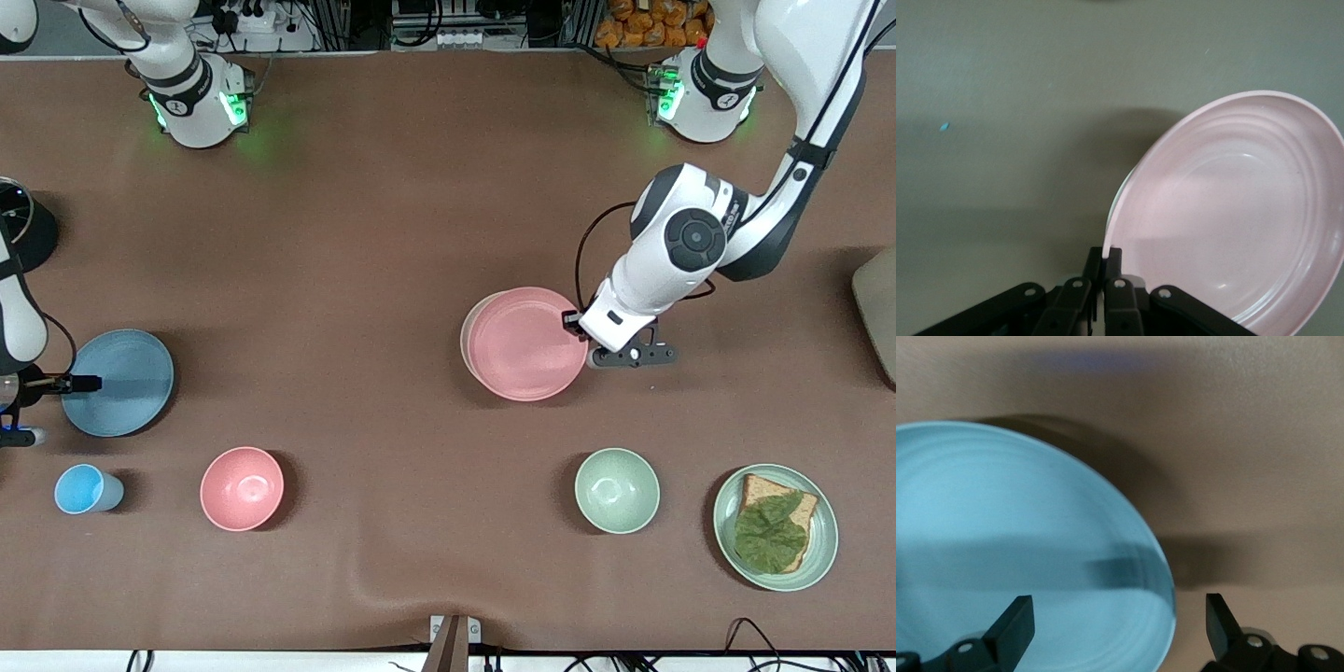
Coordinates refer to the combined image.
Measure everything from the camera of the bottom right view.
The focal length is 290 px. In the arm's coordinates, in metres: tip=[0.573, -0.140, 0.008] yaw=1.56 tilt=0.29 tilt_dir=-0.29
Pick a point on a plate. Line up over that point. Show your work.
Plate: at (1010, 544)
Where the gripper would land: (1122, 590)
Offset right in the picture ≈ -0.063 m
Offset up in the picture ≈ 0.027 m
Picture right, in the arm's axes = (cos(yaw), sin(yaw)) = (cos(1.56), sin(1.56)) = (0.011, 1.000)
Picture up, in the arm's axes = (-sin(yaw), cos(yaw)) = (-1.000, 0.011)
Move = offset right × picture right + offset up × picture up = -0.063 × (0.011, 1.000) + 0.027 × (-1.000, 0.011) = (-0.028, -0.063) m
New position = tip + move = (0.573, -0.140) + (-0.028, -0.063) = (0.545, -0.203) m
Length of the move = √((-0.028)² + (-0.063)²) = 0.069 m
Lined up before the move (within 0.02 m)? 0.069 ≥ 0.02, so no
